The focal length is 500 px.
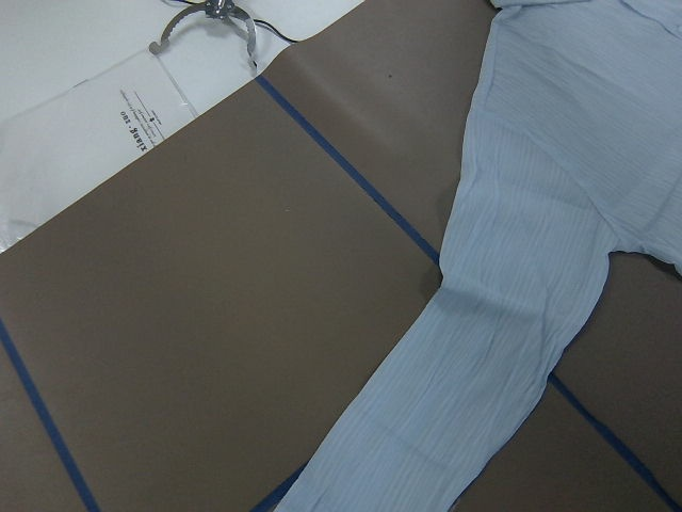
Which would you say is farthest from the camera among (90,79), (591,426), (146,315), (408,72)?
(90,79)

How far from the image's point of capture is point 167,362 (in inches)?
19.68

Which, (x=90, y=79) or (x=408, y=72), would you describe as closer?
(x=408, y=72)

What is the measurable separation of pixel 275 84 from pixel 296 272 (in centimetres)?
25.0

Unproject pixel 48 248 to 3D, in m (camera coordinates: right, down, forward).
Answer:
(-0.331, -0.012, 0.559)

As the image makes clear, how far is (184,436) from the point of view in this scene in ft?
1.550

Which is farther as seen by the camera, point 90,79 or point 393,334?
point 90,79

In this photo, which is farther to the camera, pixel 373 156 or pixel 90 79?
pixel 90 79

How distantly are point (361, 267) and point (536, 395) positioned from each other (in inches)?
8.14

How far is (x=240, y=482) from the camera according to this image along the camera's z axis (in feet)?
1.489

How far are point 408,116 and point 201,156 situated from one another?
0.812 feet

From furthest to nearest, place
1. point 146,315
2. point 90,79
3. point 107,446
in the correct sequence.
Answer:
point 90,79, point 146,315, point 107,446

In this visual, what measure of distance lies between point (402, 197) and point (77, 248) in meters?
0.367

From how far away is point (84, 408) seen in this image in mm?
490

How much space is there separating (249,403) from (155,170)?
0.974ft

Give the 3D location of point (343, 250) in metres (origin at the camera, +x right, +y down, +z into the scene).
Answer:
(0.002, -0.009, 0.527)

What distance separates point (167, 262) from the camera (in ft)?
1.769

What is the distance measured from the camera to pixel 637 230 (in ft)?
1.648

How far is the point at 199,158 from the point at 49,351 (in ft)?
0.867

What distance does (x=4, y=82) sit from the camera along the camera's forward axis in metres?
0.792

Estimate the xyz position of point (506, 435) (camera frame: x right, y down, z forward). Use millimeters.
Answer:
(149, 160, 448)

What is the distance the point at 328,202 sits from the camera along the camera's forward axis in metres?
0.549

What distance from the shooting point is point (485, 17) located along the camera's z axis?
624 mm
